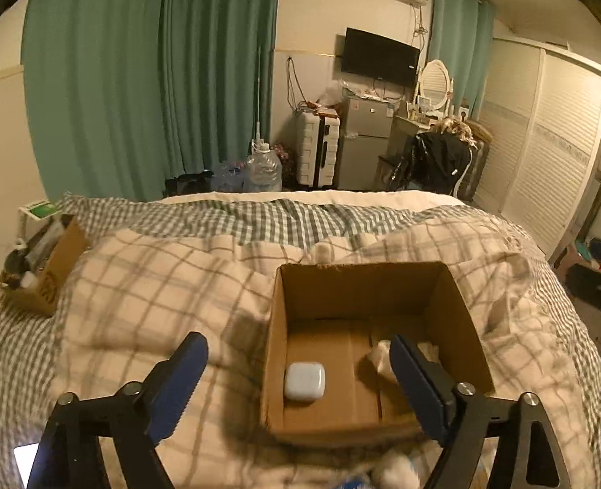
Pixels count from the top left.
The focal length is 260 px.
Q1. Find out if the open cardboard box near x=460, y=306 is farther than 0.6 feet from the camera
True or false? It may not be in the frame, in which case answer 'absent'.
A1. true

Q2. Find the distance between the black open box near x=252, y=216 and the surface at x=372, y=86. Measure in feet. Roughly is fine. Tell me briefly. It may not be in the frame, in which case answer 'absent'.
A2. absent

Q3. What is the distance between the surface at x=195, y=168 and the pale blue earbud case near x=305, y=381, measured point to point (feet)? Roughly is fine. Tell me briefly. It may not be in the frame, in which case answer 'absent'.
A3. It comes to 8 feet.

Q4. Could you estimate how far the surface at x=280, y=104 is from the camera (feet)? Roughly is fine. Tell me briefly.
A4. Approximately 7 feet.

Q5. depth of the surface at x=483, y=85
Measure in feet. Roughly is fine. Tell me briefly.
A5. Close to 6 feet.

